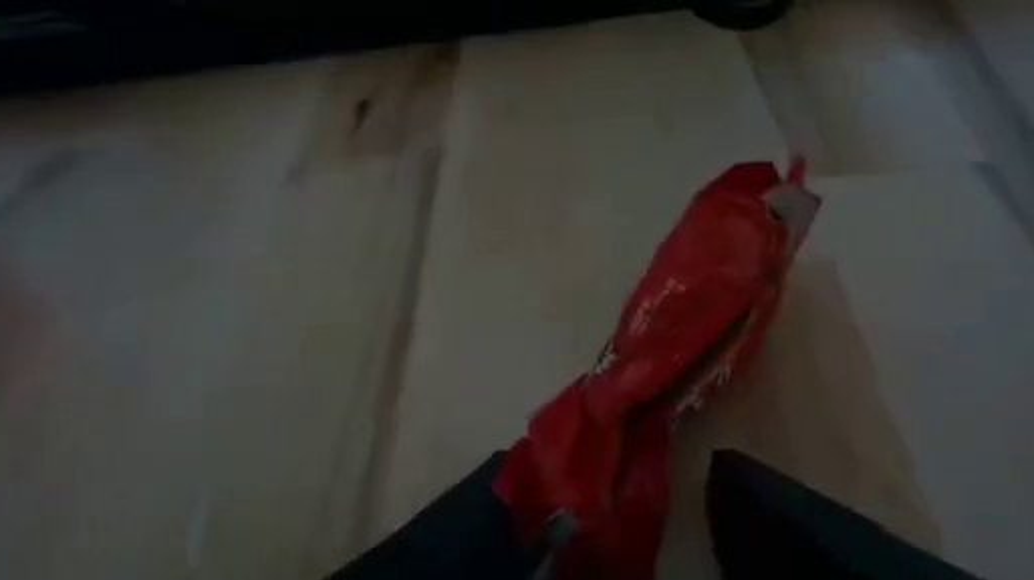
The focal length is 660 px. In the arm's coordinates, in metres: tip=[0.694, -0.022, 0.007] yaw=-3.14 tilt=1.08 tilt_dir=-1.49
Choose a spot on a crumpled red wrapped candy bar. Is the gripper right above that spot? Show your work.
Crumpled red wrapped candy bar: pixel (668, 393)
Spot straight below the gripper: (624, 478)
Offset right in the image ≈ 0.007 m
Offset up in the image ≈ 0.000 m
Image right, in the arm's axes = (cos(yaw), sin(yaw)) = (cos(-3.14), sin(-3.14)) = (-1.000, -0.002)
Image up, in the arm's axes = (-sin(yaw), cos(yaw)) = (0.002, -1.000)
Move = offset right × image right + offset up × image up = 0.007 × (-1.000, -0.002) + 0.000 × (0.002, -1.000) = (-0.007, 0.000) m
New position = tip + move = (0.694, -0.022) + (-0.007, 0.000) = (0.687, -0.022) m
Distance to move = √((-0.007)² + 0.000²) = 0.007 m
Lined up (within 0.02 m)? 0.007 < 0.02, so yes
